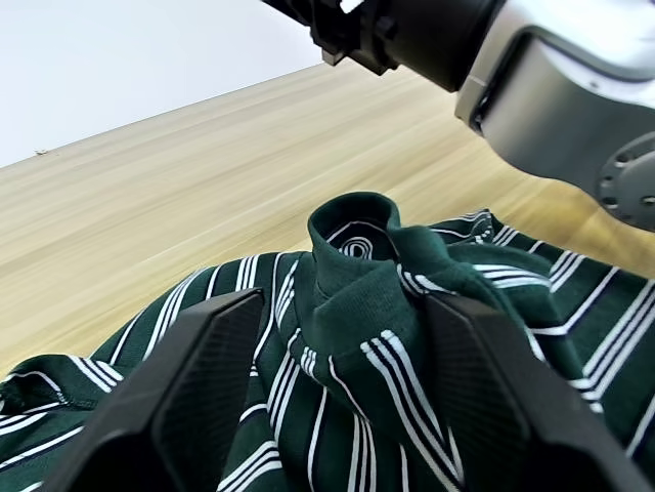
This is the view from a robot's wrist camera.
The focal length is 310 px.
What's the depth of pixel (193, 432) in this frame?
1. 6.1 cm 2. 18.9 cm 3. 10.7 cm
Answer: 1
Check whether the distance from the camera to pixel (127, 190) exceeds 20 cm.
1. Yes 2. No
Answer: 1
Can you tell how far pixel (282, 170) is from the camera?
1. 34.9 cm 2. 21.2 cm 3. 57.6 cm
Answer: 1
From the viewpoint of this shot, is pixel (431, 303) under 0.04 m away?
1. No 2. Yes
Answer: 1
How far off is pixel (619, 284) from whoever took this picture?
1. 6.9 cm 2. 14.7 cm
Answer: 2
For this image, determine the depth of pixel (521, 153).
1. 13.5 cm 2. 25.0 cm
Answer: 1
